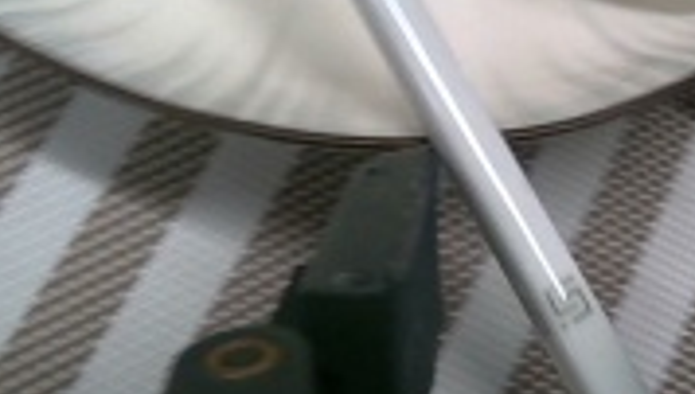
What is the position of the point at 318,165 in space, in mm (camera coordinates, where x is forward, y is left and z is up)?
(137, 4, 5)

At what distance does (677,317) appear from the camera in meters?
0.132

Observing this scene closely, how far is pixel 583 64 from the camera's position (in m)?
0.122

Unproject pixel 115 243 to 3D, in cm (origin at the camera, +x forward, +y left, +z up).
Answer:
(13.5, 3.4, -0.7)

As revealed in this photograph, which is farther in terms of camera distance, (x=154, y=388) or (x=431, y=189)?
(x=154, y=388)

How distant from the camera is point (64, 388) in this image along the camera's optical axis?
132 millimetres

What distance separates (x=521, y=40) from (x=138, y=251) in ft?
0.216

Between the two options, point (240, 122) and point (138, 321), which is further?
point (138, 321)

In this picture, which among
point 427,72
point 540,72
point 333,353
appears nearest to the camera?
point 333,353

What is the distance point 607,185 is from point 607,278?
0.051 ft

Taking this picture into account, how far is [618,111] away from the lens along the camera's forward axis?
0.106 metres

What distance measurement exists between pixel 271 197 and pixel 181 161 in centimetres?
1.5

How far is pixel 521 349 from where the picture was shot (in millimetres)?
131

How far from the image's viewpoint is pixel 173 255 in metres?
0.135

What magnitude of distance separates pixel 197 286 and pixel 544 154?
0.058m

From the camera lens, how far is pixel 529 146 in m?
0.138

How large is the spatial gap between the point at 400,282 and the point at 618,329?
72 millimetres

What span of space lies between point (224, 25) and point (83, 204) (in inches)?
1.35

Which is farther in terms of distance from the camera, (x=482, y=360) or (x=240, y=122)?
(x=482, y=360)

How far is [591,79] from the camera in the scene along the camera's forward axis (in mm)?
117

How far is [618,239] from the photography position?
13.4cm

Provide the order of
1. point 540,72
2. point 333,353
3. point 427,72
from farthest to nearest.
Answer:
point 540,72
point 427,72
point 333,353

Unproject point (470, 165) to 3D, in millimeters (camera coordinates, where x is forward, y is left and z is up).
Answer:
(92, -14, 3)
